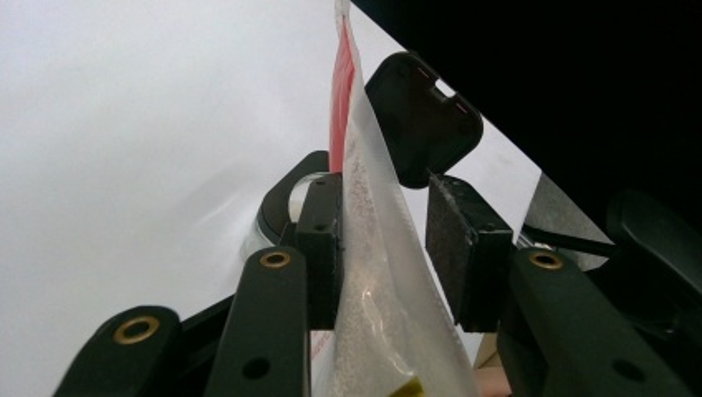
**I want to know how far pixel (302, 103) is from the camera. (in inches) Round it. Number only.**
14

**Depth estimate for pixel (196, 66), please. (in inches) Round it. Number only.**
13

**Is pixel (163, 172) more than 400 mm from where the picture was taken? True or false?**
False

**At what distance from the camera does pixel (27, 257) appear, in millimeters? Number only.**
218

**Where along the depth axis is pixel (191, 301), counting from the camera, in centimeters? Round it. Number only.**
25

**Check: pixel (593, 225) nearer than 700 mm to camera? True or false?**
False

